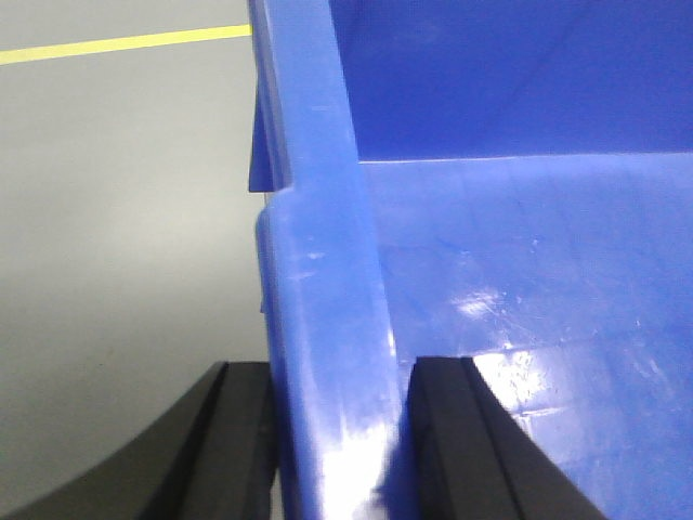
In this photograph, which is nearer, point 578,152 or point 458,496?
point 458,496

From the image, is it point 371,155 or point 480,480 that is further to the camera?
point 371,155

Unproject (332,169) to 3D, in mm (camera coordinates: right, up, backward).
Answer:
(0, 13, -106)

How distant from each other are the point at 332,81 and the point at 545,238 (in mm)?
241

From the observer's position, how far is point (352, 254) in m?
0.099

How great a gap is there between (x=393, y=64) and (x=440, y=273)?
0.397 feet

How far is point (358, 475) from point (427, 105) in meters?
0.235

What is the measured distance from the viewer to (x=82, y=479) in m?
0.072

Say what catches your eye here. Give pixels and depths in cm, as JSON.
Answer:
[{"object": "blue bin", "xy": [326, 217], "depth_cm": 10.1}]

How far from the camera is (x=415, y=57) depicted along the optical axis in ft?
0.834

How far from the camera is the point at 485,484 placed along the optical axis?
72mm

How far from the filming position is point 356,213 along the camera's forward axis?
10.2 cm

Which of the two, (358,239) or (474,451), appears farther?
(358,239)

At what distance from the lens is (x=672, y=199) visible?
14.88 inches

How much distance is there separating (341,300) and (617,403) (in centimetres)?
25.7

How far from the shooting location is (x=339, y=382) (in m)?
0.089

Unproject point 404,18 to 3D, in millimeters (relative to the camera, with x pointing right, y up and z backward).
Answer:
(30, 92, -229)

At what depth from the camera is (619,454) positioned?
0.284 meters
